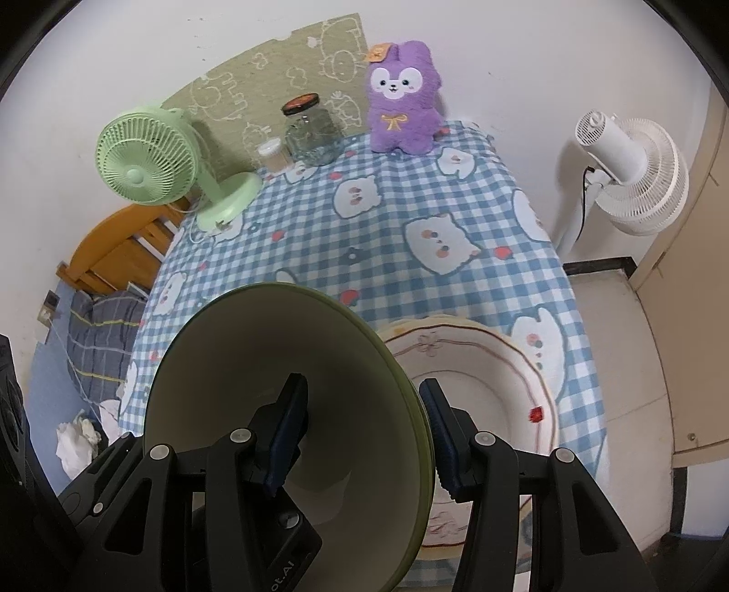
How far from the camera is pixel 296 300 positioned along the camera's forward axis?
0.099 m

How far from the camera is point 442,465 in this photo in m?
0.076

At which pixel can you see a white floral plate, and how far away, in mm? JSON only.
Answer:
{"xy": [492, 387], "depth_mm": 207}

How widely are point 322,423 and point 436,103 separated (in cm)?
60.0

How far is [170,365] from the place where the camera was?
10.8 centimetres

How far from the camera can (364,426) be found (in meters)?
0.114

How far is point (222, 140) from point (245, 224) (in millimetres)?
249

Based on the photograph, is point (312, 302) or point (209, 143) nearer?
point (312, 302)

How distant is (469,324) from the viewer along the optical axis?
0.218 metres

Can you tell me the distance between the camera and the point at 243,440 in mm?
73

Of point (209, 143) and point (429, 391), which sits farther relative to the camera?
point (209, 143)

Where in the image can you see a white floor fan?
(634,160)

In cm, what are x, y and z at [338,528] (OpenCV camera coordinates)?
(-1.1, 10.0, 10.1)

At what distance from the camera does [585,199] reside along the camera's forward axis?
43.7cm

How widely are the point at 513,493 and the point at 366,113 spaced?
2.031 ft

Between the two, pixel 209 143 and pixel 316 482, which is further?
pixel 209 143

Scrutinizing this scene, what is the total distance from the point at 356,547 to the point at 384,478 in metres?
0.034

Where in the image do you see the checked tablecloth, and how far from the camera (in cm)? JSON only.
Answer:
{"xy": [365, 219], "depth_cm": 38.7}

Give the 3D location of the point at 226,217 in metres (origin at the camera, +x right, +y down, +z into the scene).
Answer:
(-0.270, -0.188, 0.487)

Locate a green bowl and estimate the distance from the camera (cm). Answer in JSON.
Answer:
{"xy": [255, 355], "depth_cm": 12.3}

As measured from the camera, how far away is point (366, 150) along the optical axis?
1.575 feet
